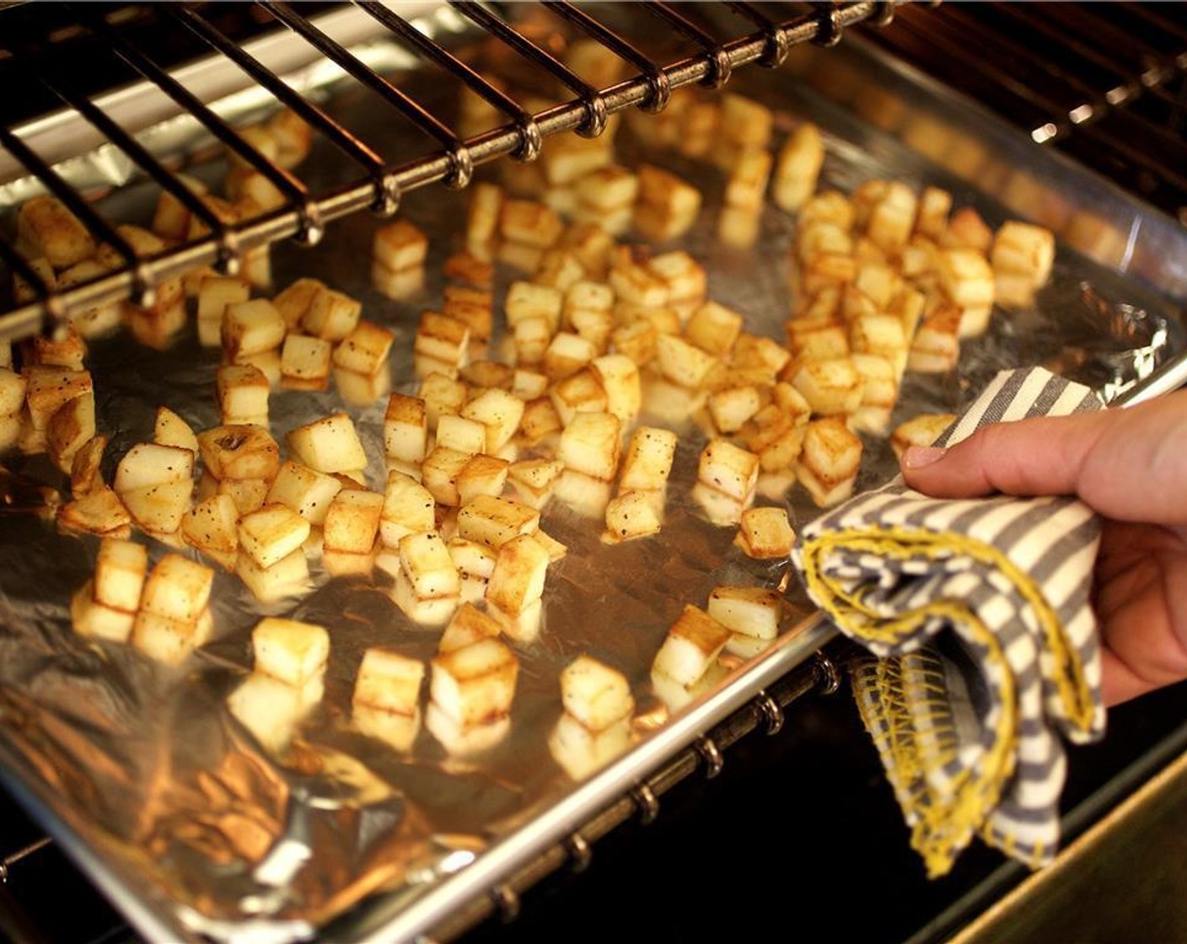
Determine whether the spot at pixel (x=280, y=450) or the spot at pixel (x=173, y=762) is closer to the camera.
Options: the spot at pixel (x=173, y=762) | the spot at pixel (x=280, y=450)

the spot at pixel (x=173, y=762)

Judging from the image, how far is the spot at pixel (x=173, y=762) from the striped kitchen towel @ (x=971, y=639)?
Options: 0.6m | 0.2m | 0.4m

0.4m

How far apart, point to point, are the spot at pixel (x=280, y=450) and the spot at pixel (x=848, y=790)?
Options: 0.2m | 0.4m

0.4m

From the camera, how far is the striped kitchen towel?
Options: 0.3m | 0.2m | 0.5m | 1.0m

1.0m

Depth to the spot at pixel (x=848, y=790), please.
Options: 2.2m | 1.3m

1.3m

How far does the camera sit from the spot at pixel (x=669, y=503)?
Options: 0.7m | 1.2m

1.2m

